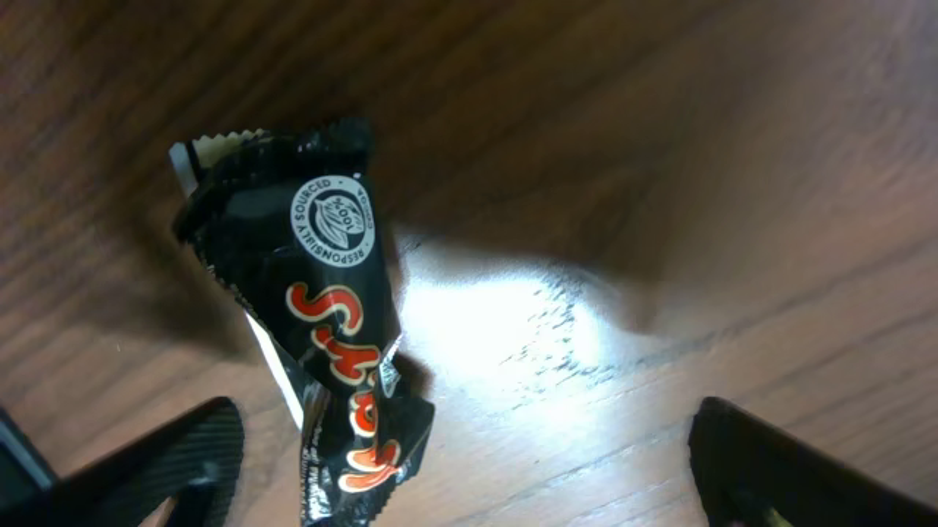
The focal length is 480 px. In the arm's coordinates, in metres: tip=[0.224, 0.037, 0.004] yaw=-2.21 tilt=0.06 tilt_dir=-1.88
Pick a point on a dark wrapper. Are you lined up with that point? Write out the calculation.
Dark wrapper: pixel (274, 221)
Where the gripper would land: (459, 373)
Offset right in the picture: about -0.030 m
Offset up in the picture: about 0.045 m
Picture right, in the arm's axes = (cos(yaw), sin(yaw)) = (cos(-2.21), sin(-2.21)) = (-0.597, -0.803)
Picture up, in the arm's axes = (-sin(yaw), cos(yaw)) = (0.803, -0.597)
Move = offset right * picture right + offset up * picture up = -0.030 * (-0.597, -0.803) + 0.045 * (0.803, -0.597) = (0.054, -0.003) m
New position = tip + move = (0.224, 0.037) + (0.054, -0.003) = (0.278, 0.034) m
Distance to move = sqrt(0.054^2 + (-0.003)^2) = 0.054 m
Lined up (within 0.02 m)? 0.054 >= 0.02, so no
